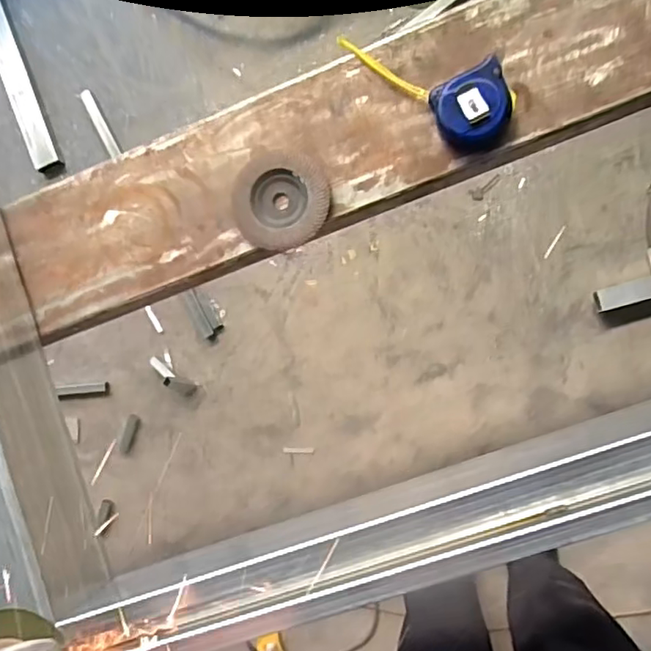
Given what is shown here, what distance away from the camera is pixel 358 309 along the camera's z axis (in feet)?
4.03

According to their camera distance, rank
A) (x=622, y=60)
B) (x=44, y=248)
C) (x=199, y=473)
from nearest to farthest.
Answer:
1. (x=622, y=60)
2. (x=44, y=248)
3. (x=199, y=473)

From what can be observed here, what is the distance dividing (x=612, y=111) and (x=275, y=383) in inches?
34.71

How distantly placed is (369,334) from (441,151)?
701 mm

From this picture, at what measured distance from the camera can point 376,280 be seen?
1.22 metres

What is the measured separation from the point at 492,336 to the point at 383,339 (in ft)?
0.73

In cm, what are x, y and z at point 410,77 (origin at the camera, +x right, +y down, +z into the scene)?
(8.2, -23.9, 55.5)

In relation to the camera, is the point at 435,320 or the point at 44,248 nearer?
the point at 44,248

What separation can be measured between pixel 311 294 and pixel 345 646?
735 mm

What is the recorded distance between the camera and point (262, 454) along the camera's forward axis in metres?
1.25

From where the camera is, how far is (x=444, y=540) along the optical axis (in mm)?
449

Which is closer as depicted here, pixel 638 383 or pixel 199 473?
pixel 638 383

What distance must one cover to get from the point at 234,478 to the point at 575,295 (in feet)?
2.65

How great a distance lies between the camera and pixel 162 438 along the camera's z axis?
1286 millimetres

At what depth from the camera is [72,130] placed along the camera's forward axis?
133.4 cm

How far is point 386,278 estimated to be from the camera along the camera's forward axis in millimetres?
1220

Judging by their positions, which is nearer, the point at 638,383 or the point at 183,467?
the point at 638,383

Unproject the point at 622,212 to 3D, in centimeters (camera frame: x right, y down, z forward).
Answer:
(59.7, -22.8, 116.0)

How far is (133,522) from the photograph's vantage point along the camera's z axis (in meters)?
1.28

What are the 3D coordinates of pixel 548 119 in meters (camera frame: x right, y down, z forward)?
(0.206, -0.191, 0.533)

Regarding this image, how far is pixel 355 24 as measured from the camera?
1.24 m

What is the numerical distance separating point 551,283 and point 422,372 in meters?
0.32

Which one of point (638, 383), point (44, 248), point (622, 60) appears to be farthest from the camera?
point (638, 383)
